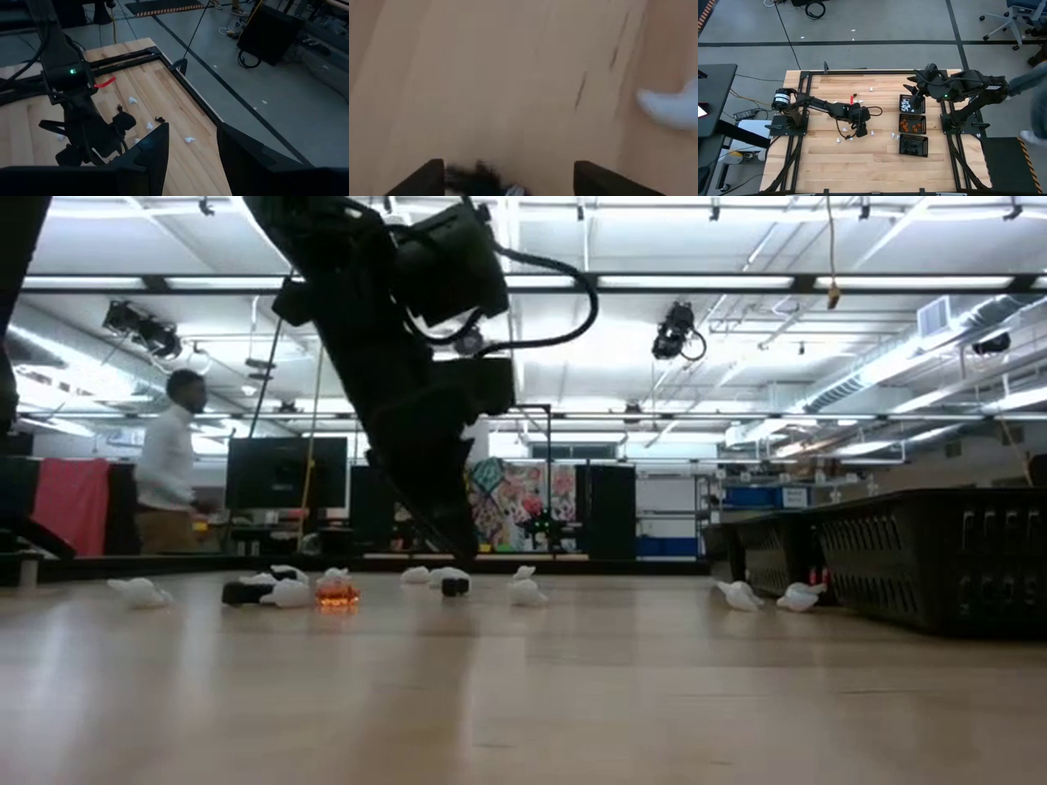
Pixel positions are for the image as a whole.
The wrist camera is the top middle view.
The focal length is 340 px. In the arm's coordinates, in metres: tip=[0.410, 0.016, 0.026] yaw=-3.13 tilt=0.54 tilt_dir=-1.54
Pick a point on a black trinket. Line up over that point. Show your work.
Black trinket: pixel (491, 194)
Going straight down, the gripper lands at: (519, 179)
Offset right in the picture ~ -0.012 m
Offset up in the picture ~ -0.006 m
Picture right, in the arm's axes = (cos(yaw), sin(yaw)) = (cos(-3.13), sin(-3.13)) = (-1.000, -0.012)
Picture up, in the arm's axes = (-sin(yaw), cos(yaw)) = (0.012, -1.000)
Move = offset right * picture right + offset up * picture up = -0.012 * (-1.000, -0.012) + (-0.006) * (0.012, -1.000) = (0.012, 0.006) m
Goal = tip + move = (0.410, 0.016) + (0.012, 0.006) = (0.422, 0.022) m
Length of the move = sqrt(0.012**2 + 0.006**2) = 0.013 m
Lined up to begin with (within 0.02 m)? 0.013 < 0.02, so yes
